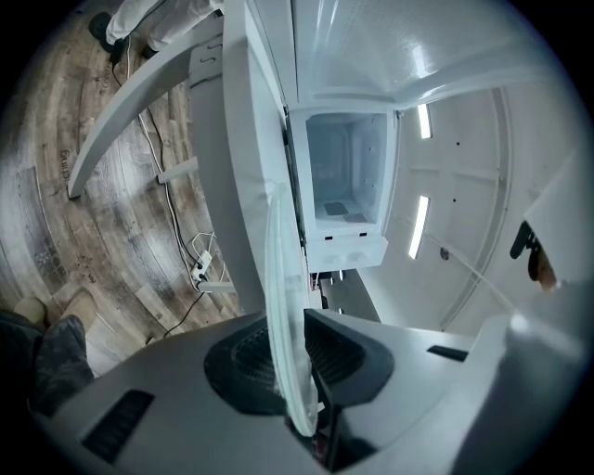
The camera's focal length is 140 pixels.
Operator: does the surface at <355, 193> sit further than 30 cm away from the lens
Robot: Yes.
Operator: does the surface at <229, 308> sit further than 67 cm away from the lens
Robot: Yes.
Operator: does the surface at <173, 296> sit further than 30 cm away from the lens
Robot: Yes.
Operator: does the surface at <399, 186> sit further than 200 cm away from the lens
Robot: Yes.
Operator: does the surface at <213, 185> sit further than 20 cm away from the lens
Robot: No.
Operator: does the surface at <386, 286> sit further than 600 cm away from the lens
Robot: No.
